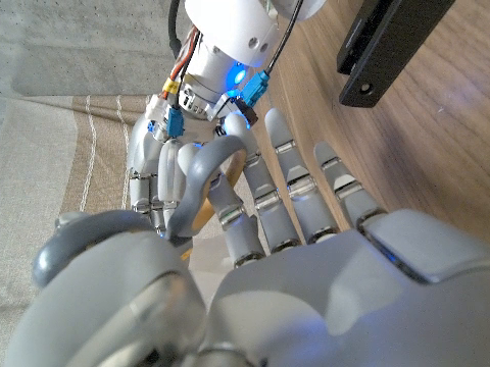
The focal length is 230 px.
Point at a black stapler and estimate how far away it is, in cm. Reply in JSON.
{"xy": [384, 46], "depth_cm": 17.2}
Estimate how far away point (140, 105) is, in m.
0.876
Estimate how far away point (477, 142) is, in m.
0.139
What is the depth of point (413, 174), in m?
0.183
